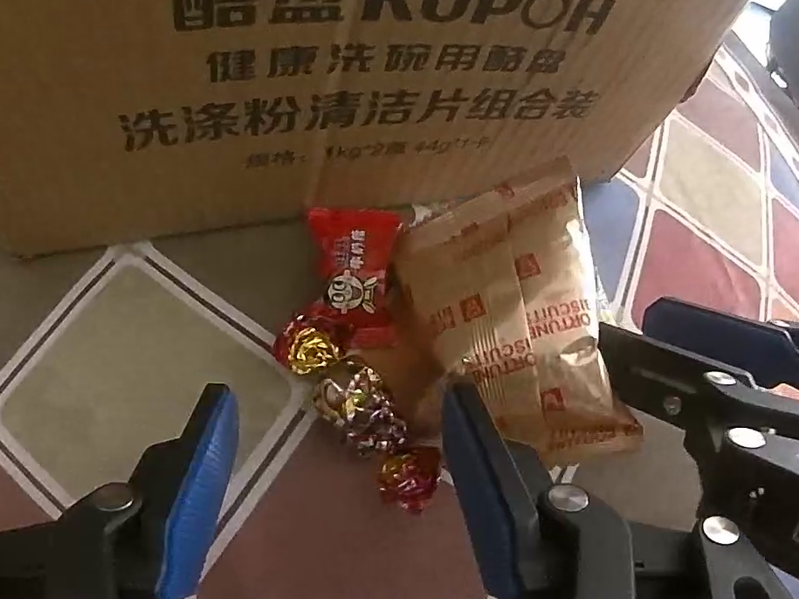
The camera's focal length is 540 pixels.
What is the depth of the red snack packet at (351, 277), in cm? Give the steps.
Actual span ≈ 4.0 cm
Edge pixels: (349, 342), (354, 209)
Span in the image = √((354 - 349)² + (342 - 209)²) = 133 px
Depth = focal length × actual span / span in the image = 540 × 4.0 / 133 = 16.2 cm
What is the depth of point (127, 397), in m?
0.139
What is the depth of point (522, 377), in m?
0.121
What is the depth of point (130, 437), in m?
0.134
